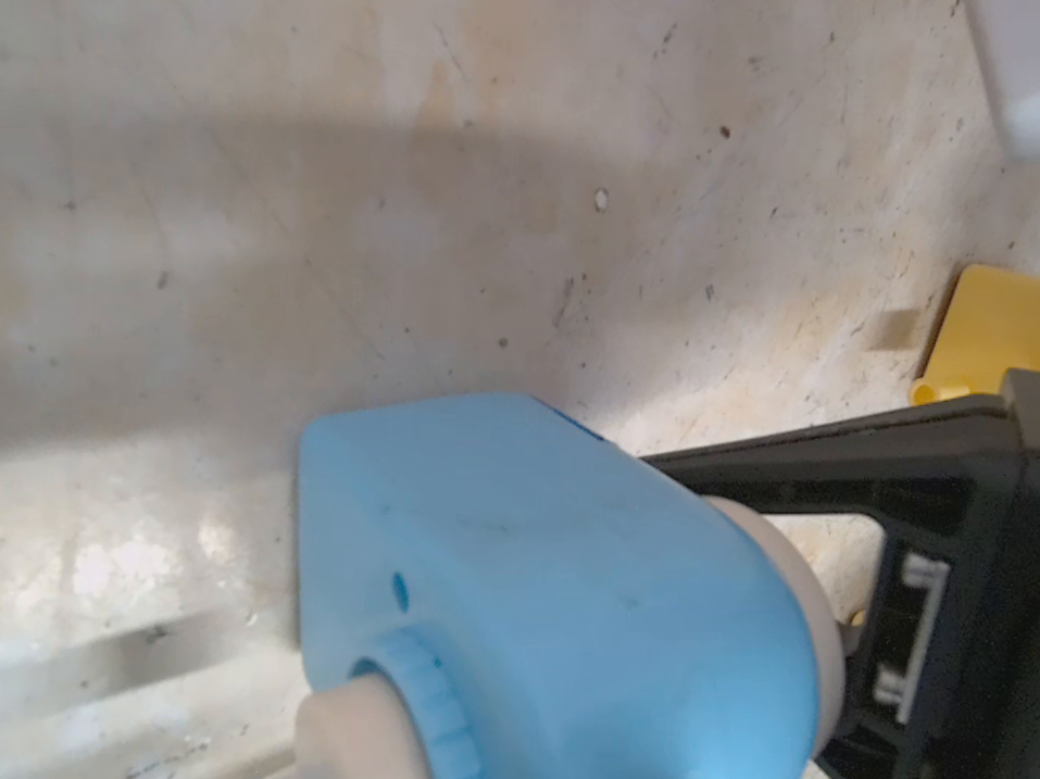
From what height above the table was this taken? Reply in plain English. It's 11.7 cm up.
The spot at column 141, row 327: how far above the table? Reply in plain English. Its height is 0.0 cm.
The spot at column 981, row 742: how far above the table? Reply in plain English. Its height is 9.2 cm.
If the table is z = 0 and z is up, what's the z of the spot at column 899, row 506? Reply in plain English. Its height is 6.9 cm.
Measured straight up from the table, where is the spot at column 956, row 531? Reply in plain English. Its height is 7.8 cm.
